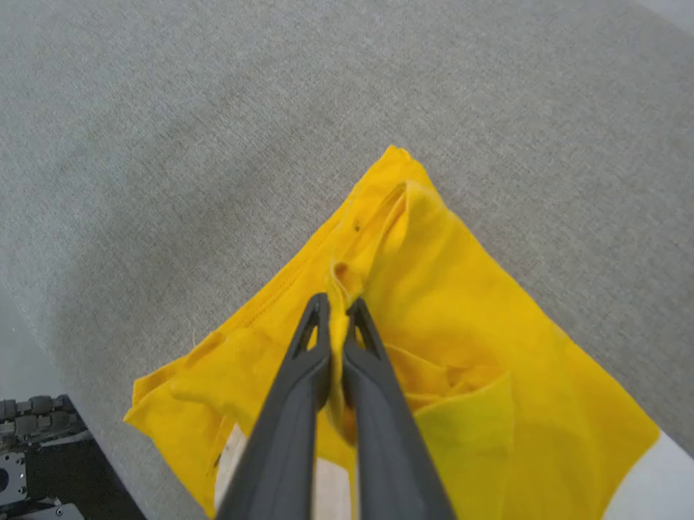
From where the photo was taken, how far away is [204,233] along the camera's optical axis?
0.196 meters

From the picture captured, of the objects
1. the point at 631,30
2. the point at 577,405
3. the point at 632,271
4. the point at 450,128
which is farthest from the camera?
the point at 631,30

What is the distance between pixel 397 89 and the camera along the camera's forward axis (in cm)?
21.7

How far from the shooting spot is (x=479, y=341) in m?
0.151

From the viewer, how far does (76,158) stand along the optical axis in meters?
0.222

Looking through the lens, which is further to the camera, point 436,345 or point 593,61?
point 593,61

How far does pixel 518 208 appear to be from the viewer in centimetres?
19.0

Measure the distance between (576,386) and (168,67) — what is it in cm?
29.7

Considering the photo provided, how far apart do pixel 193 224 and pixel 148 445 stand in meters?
0.119

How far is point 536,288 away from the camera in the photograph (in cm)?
17.5

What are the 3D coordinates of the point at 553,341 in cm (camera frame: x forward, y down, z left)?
(15.4, 3.5, -8.9)

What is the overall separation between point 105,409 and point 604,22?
392mm

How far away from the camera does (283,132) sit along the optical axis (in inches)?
8.22

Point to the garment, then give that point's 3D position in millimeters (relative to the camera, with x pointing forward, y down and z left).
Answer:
(468,310), at (154, 22, -52)

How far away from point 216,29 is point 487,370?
0.270 m

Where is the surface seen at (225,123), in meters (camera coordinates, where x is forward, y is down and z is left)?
(0.214, -0.083, 0.074)

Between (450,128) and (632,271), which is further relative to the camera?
(450,128)

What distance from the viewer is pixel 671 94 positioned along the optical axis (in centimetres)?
21.9
